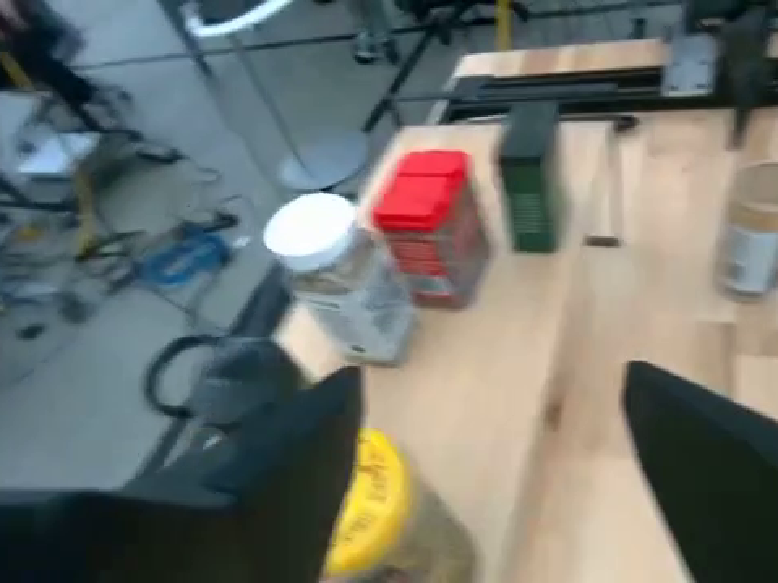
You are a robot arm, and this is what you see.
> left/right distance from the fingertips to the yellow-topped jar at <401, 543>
2.7 cm to the left.
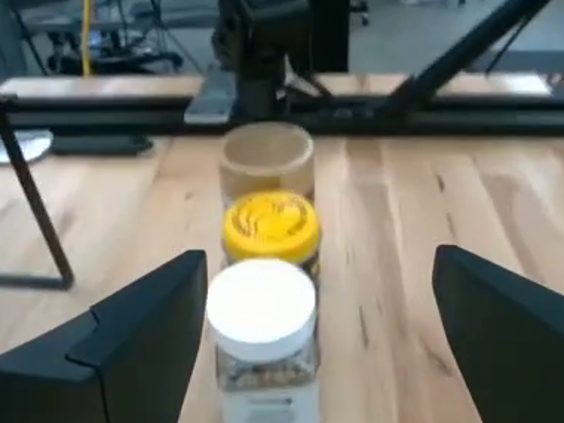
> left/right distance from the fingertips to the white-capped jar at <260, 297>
2.0 cm to the left.
